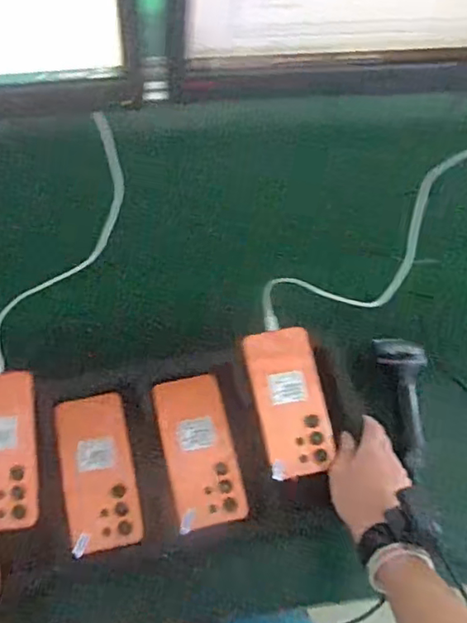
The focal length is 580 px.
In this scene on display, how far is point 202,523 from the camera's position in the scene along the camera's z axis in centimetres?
62.6

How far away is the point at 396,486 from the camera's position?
608 mm

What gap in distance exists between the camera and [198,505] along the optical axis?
0.632 m

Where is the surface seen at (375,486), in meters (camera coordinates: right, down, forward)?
(0.146, 0.182, 0.613)

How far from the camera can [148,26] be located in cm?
37.0

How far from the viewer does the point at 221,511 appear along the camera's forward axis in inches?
24.92

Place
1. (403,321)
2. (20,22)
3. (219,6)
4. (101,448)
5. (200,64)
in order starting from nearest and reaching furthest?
(219,6) → (200,64) → (20,22) → (101,448) → (403,321)

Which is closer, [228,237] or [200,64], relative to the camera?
[200,64]

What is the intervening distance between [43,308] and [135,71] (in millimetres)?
351

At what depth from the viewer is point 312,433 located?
675 mm

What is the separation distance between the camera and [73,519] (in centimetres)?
61.2

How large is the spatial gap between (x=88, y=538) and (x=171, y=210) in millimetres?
376

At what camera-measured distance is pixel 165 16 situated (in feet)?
1.204

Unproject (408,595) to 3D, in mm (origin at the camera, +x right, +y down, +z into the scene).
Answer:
(148, 243, 502)

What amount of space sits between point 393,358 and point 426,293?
0.531 feet

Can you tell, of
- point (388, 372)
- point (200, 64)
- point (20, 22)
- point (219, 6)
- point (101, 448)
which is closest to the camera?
point (219, 6)

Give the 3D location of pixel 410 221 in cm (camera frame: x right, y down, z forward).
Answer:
(19.4, -9.9, 66.2)

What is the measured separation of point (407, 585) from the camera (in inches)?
20.01

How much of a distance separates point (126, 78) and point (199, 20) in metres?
0.065

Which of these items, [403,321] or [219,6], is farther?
[403,321]

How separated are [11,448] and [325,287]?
1.328 ft

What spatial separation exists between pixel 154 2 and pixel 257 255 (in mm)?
363
